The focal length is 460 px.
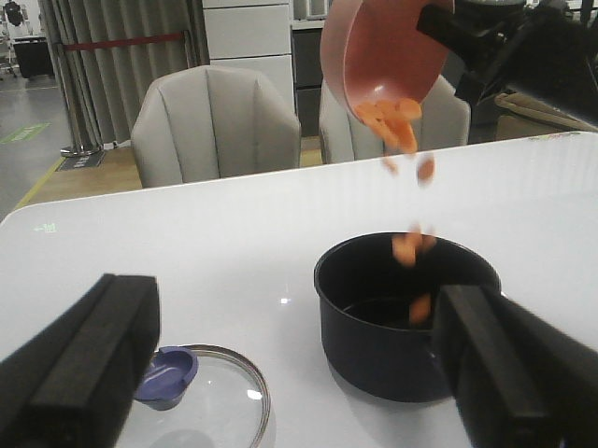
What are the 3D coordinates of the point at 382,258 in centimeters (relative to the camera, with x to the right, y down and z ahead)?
(9.3, 6.2, 51.4)

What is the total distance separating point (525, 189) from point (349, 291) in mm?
474

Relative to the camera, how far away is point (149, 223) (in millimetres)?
776

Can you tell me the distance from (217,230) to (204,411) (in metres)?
0.362

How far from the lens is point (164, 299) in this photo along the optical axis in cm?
57.5

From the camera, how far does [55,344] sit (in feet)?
0.266

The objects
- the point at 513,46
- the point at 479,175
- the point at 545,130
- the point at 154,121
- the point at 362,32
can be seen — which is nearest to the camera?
the point at 513,46

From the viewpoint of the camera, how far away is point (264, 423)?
0.389m

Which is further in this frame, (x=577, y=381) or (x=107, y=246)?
(x=107, y=246)

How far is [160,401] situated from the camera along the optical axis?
0.363 meters

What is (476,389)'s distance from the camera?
85 mm

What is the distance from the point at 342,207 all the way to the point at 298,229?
0.104m

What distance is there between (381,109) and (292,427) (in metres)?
0.283

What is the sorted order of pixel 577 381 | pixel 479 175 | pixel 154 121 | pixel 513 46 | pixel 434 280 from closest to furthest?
pixel 577 381, pixel 513 46, pixel 434 280, pixel 479 175, pixel 154 121

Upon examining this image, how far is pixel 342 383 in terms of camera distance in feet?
1.423

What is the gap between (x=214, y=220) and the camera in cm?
77.6

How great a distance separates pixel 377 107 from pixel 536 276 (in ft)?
1.086

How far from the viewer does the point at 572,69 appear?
337 mm

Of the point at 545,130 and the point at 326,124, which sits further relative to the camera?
the point at 545,130

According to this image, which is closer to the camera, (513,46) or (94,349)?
(94,349)

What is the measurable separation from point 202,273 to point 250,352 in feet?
0.587

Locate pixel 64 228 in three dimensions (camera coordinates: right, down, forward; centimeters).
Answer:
(-39.6, 4.2, 77.6)

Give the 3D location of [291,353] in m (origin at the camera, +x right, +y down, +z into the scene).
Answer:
(-0.008, 0.154, 0.473)
